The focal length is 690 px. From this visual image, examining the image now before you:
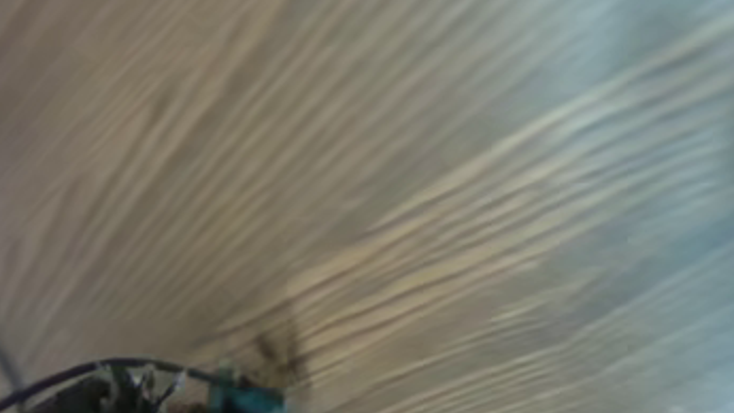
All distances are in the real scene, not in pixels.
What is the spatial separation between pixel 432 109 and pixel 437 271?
0.260 ft

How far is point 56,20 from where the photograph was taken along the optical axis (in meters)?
0.410

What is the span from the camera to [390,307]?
1.168 feet

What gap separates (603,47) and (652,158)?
0.049 meters

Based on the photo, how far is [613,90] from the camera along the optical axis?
262 millimetres

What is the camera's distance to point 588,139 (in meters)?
0.274

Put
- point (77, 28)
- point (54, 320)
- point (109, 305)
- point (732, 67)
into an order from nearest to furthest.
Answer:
point (732, 67)
point (77, 28)
point (109, 305)
point (54, 320)

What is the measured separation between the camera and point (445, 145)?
30.9 centimetres

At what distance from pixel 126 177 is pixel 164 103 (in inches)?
2.30

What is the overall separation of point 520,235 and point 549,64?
7.8cm

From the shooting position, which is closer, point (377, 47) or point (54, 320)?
point (377, 47)

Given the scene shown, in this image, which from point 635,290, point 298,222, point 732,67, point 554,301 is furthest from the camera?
point 298,222

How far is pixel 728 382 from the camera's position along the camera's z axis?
0.277 meters

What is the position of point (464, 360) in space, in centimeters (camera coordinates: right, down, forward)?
(4.9, 7.6, 34.3)

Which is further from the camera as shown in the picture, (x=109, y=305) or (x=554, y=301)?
(x=109, y=305)

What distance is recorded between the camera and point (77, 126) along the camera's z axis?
1.409ft

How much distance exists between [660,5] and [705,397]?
0.168 metres

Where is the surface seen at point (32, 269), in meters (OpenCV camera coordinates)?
(-0.214, 0.039, 0.496)

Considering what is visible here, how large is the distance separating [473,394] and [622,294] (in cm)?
9.8

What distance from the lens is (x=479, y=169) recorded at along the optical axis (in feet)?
1.000

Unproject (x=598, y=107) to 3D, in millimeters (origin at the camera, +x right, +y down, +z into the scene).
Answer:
(94, -40, 268)

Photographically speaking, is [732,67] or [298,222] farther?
[298,222]

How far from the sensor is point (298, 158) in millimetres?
354
